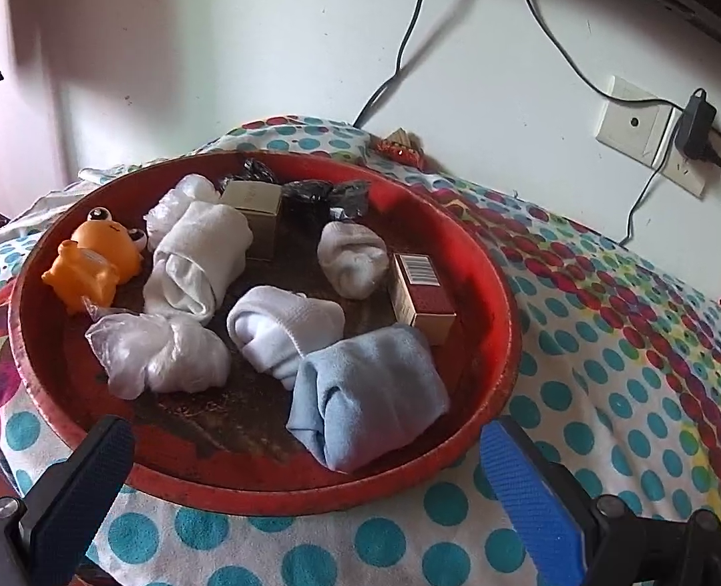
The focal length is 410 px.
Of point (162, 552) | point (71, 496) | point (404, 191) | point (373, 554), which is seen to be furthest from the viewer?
point (404, 191)

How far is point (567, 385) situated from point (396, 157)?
351 millimetres

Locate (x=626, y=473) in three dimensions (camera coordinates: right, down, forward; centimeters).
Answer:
(17.6, 11.2, 20.6)

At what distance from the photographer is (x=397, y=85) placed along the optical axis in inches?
18.58

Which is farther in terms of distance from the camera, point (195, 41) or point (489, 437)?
point (195, 41)

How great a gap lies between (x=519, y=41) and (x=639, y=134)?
7.07 inches

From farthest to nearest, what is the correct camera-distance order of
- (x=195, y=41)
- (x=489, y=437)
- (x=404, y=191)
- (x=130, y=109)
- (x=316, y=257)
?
(x=130, y=109), (x=195, y=41), (x=404, y=191), (x=316, y=257), (x=489, y=437)

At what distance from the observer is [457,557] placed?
0.535ft

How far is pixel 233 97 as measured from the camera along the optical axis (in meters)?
0.55

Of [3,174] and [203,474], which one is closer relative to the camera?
[203,474]

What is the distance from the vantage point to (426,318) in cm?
24.8

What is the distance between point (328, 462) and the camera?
178 mm

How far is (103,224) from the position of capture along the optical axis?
0.23 m

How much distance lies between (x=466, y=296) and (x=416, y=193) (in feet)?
0.34

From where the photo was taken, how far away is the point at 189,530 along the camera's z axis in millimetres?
148

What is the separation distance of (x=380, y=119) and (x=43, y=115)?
0.83m

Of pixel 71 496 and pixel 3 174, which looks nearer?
pixel 71 496

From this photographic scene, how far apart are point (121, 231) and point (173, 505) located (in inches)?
6.86

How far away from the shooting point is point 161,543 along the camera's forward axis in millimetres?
140

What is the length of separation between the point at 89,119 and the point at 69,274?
70.9cm

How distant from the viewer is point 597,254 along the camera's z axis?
1.422 ft

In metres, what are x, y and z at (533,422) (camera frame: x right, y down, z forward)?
(0.111, 0.080, 0.235)

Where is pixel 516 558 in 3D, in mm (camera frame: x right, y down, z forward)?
(83, 130, 165)
